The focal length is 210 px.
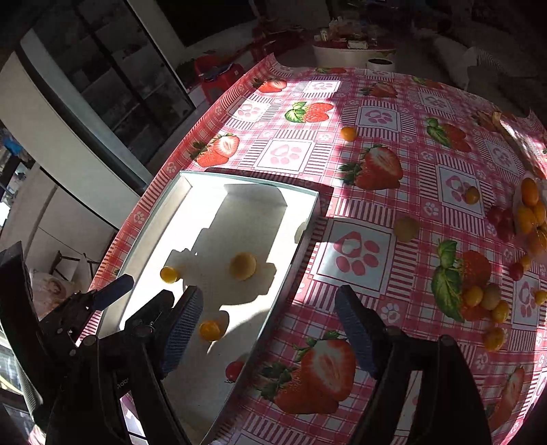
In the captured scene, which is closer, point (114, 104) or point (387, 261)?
point (387, 261)

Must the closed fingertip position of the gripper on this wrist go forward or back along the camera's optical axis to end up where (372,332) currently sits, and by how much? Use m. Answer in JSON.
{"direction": "back", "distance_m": 0.059}

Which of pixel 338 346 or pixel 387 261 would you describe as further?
pixel 387 261

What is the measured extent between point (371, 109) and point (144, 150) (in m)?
1.791

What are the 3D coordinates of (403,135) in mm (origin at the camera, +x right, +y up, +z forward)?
(201, 147, 240)

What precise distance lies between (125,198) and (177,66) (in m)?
1.411

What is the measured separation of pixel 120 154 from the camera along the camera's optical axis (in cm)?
100.8

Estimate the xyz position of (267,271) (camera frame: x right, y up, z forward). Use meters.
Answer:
(-0.001, -0.038, 0.207)

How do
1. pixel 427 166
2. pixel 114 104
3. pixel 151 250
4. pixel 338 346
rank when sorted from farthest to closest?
pixel 114 104, pixel 151 250, pixel 427 166, pixel 338 346

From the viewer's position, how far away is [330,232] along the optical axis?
210 millimetres

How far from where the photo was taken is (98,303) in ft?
0.470

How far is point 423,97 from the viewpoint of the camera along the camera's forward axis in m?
0.270

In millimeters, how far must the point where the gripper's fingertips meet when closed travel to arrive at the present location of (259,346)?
65

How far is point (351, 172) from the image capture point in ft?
0.780

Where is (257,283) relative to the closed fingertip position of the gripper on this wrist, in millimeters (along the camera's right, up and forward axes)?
(-11, -13, 75)

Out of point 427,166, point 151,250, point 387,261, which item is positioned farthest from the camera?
point 151,250

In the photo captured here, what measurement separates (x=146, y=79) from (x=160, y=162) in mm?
809

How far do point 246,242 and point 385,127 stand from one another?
26.7 centimetres

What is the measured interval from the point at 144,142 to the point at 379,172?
6.079 ft

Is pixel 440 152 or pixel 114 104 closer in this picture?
pixel 440 152

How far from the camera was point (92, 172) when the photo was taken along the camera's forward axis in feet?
2.918

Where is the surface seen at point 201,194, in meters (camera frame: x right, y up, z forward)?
(-0.096, 0.057, 0.291)

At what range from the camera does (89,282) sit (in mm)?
903

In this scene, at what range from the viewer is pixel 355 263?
0.611 ft

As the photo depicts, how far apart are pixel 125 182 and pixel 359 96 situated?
139.3cm

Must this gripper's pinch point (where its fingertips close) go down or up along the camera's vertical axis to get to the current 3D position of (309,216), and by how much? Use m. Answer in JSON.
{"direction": "up", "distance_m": 0.052}

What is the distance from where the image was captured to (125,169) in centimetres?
108.9
